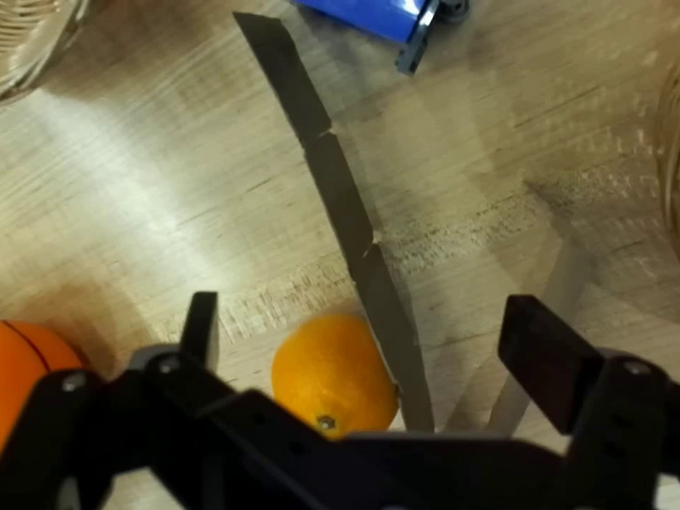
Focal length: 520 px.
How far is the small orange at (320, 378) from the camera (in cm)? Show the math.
Real size: about 4.7 cm
Edges: (273, 387), (384, 367)
Size in pixels = sqrt((384 - 273)^2 + (387 - 367)^2) = 113 px
Depth = focal length * real size / size in pixels = 520 * 4.7 / 113 = 21.6 cm
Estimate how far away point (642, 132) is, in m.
0.194
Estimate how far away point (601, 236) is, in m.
0.208
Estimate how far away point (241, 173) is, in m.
0.240
